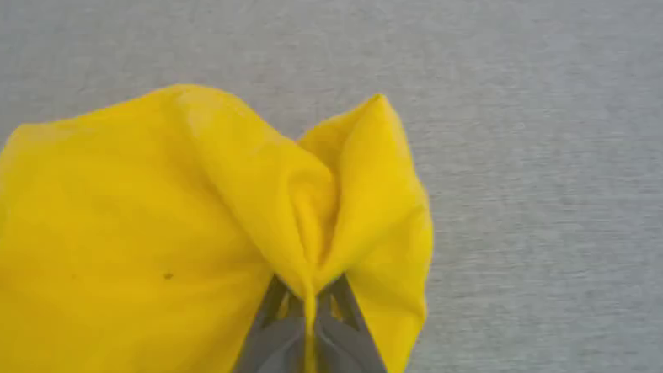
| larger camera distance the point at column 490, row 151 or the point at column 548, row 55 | The point at column 548, row 55. |
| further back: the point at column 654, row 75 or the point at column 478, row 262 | The point at column 654, row 75. |
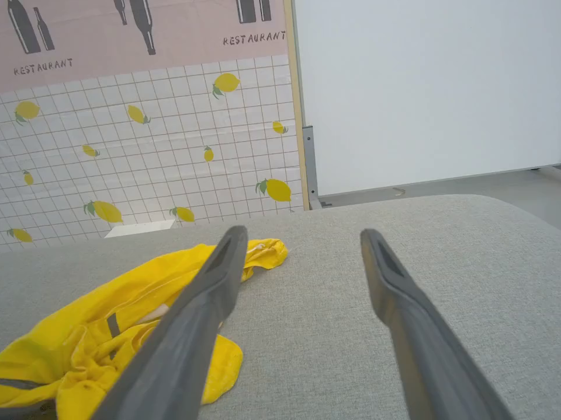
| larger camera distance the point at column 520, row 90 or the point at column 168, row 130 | The point at column 520, row 90. |
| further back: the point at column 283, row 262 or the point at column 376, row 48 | The point at column 376, row 48. |
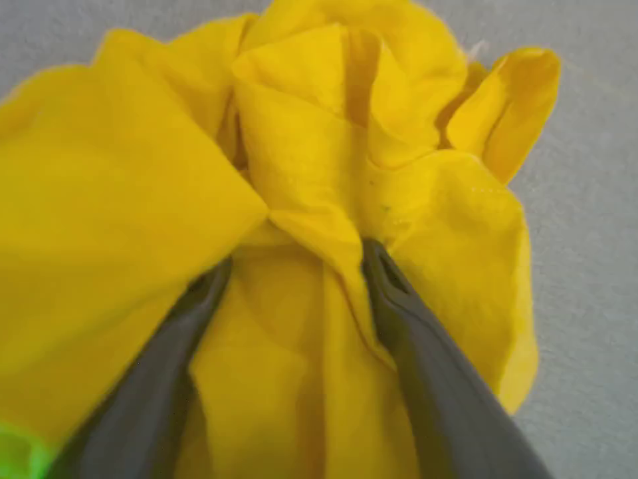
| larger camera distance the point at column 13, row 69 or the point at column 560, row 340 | The point at column 560, row 340. |
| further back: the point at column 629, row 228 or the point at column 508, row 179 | The point at column 629, row 228. |
